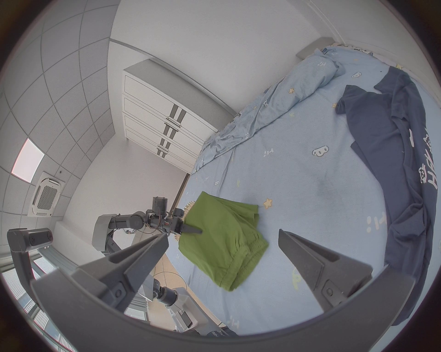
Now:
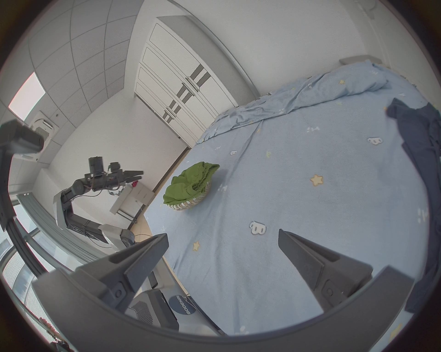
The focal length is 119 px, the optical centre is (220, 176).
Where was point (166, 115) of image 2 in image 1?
[159, 152]
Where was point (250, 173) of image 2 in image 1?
hidden
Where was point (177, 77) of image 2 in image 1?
[159, 118]
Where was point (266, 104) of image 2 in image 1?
[235, 131]
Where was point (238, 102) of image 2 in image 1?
[217, 127]
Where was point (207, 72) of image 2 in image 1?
[182, 109]
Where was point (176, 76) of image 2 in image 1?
[157, 118]
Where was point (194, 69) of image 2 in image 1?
[171, 109]
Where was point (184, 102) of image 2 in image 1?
[171, 138]
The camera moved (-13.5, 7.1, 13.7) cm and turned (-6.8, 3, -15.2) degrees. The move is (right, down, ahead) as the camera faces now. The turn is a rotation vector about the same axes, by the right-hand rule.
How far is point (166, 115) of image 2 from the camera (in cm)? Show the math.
Match in image 1: (159, 152)
Lens distortion: too large to triangulate
Estimated depth ≈ 202.9 cm
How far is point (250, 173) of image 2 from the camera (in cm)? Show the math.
Match in image 1: hidden, so can't triangulate
Estimated depth ≈ 44.7 cm
